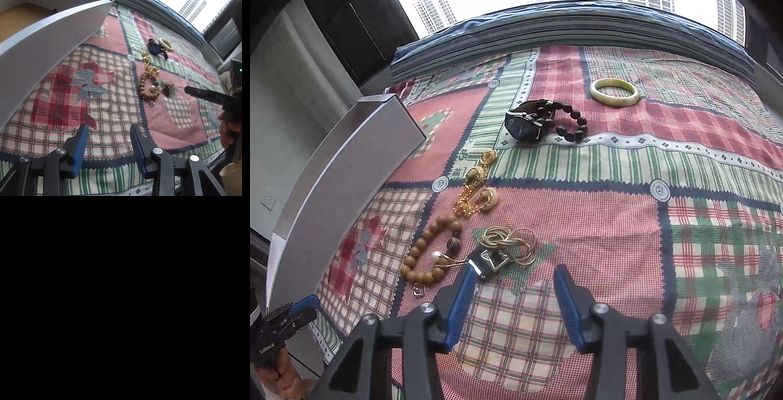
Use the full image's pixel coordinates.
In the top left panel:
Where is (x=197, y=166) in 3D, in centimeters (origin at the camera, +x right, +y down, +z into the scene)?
(4.7, 4.1, 5.8)

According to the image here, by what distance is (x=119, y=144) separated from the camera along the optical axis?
0.174 m

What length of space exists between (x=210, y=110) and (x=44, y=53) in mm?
544

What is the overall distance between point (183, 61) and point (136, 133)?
0.517 metres

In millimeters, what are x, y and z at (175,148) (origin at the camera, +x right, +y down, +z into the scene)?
(111, 100, 222)

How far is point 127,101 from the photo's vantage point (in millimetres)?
231

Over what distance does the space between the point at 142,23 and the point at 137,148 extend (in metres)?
0.572

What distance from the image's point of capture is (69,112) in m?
0.169

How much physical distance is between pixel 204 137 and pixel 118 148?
28.7cm

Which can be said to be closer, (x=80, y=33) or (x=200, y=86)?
(x=80, y=33)

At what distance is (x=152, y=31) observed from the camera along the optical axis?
0.519m

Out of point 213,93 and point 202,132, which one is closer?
point 213,93

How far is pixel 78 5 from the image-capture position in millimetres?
259

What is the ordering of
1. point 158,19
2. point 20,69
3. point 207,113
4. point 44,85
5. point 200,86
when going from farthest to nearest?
point 158,19 > point 200,86 > point 207,113 > point 44,85 > point 20,69

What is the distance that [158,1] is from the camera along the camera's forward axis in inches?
22.67

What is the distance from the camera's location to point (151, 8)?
0.570m

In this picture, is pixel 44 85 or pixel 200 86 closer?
pixel 44 85

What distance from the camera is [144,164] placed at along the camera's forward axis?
0.070 meters

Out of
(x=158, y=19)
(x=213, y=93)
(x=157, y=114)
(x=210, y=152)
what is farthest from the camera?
(x=158, y=19)

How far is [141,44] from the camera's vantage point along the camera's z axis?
0.384m

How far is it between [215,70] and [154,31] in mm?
933

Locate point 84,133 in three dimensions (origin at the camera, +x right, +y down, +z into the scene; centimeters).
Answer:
(-3.2, 3.1, 10.5)

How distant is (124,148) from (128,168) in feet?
0.099
